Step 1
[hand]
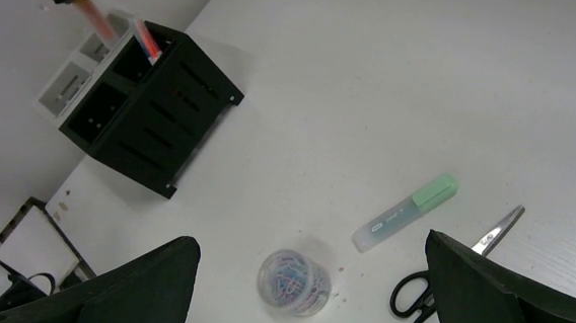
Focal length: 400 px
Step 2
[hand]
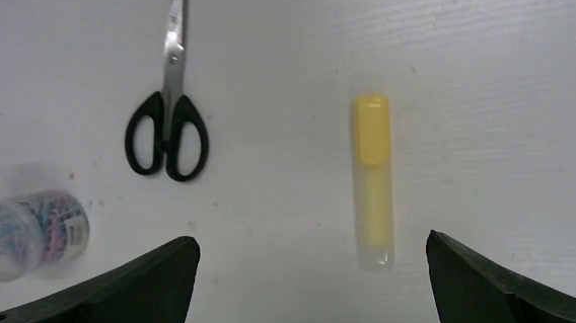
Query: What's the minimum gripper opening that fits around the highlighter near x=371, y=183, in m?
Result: 0.025m
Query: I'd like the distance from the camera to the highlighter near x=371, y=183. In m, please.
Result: 0.270m
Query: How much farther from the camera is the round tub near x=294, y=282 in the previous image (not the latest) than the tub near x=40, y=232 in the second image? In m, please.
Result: 0.100m
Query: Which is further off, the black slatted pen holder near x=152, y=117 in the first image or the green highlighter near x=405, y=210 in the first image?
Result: the black slatted pen holder
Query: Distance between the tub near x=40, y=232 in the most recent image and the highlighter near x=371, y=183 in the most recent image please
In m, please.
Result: 0.236m
